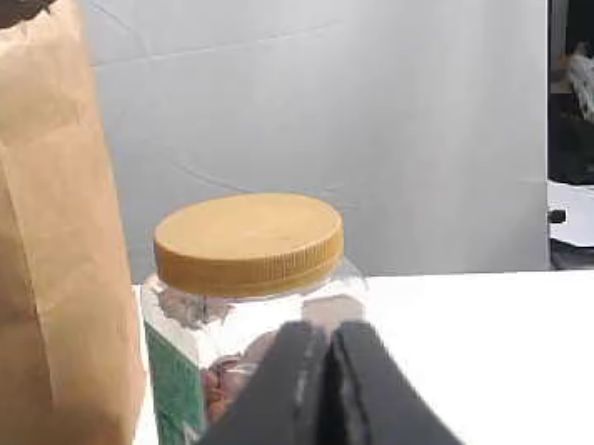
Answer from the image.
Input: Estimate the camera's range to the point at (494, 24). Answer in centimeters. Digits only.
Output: 93.4
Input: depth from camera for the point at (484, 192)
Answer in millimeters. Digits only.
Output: 995
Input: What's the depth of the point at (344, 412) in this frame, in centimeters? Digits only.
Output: 9.2
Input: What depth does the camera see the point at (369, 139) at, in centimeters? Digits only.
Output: 106.2
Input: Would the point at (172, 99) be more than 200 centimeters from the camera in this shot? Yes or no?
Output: no
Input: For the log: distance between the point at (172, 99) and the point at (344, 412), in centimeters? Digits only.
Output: 100.5
